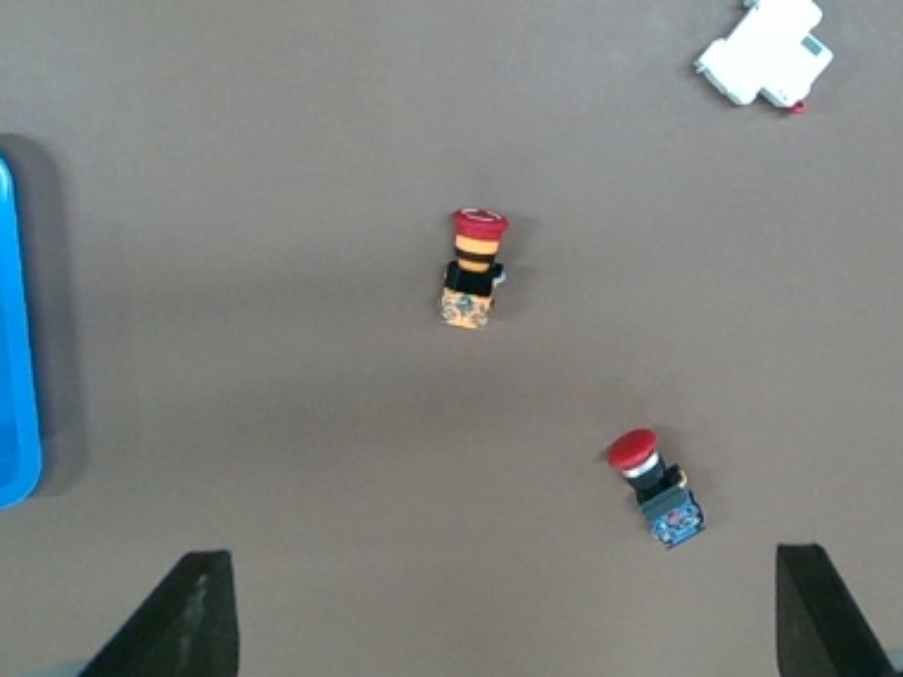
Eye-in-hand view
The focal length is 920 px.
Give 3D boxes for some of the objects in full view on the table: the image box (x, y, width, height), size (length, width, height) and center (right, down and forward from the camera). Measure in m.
- small toy figure: [608, 428, 95, 121]; [0.082, 0.038, 0.030]; [0.146, 0.103, 0.653] m

